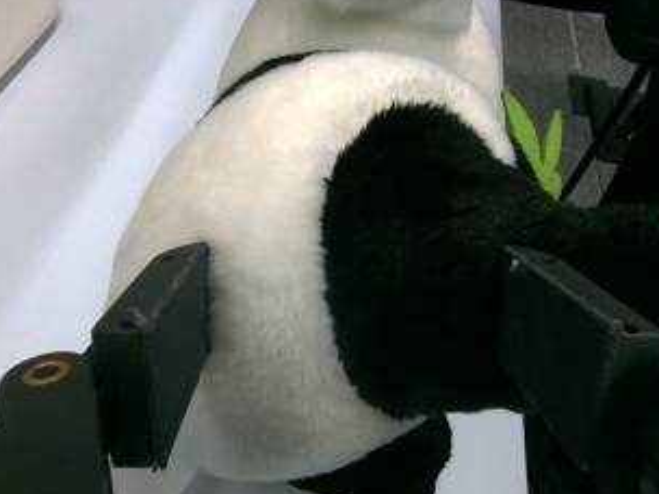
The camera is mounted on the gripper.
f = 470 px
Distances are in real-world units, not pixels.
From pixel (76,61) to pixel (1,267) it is 0.152 meters.
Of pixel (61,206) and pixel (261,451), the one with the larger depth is pixel (61,206).
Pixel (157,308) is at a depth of 0.071 meters.
